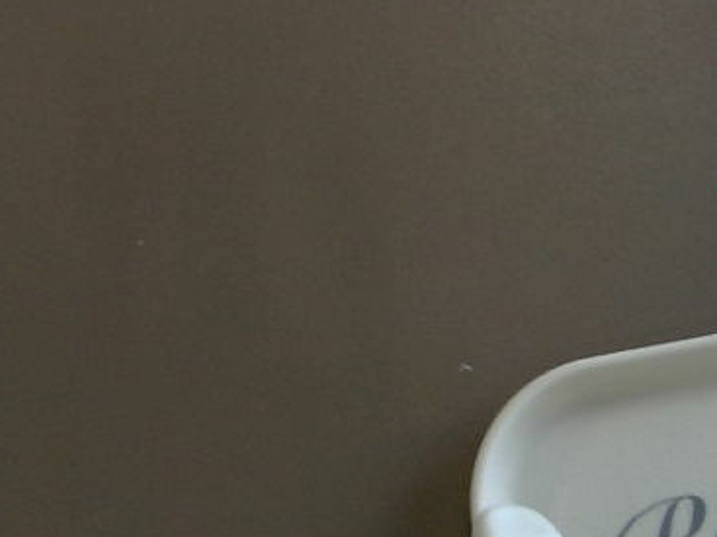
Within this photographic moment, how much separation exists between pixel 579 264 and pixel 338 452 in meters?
0.078

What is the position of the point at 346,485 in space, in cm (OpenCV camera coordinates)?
(-0.3, 5.4, 22.4)

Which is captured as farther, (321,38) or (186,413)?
(321,38)

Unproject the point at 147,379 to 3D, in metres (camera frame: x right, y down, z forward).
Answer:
(-0.054, 0.029, 0.241)

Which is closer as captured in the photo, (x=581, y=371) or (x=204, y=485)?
(x=581, y=371)

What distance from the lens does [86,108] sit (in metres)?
0.266

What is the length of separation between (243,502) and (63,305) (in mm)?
72

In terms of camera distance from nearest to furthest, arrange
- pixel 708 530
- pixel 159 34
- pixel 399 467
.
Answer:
pixel 708 530 < pixel 399 467 < pixel 159 34

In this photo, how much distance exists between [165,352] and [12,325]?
4.1 centimetres

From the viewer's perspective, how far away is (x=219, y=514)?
0.228 meters

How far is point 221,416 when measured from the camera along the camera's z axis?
235mm

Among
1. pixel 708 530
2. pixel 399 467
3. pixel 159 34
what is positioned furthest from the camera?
pixel 159 34

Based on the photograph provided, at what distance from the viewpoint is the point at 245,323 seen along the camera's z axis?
24.1 centimetres

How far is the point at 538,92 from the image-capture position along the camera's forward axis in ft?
0.804

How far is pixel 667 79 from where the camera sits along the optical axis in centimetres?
24.0

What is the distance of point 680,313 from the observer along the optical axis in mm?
221

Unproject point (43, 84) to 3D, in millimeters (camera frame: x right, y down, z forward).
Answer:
(-89, -52, 268)

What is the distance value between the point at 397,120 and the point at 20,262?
0.108 m

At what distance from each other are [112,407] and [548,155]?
0.132 m

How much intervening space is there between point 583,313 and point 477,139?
0.056 m

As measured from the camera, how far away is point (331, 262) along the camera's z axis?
242 millimetres

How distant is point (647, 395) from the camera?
0.205 meters

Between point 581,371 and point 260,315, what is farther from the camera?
point 260,315
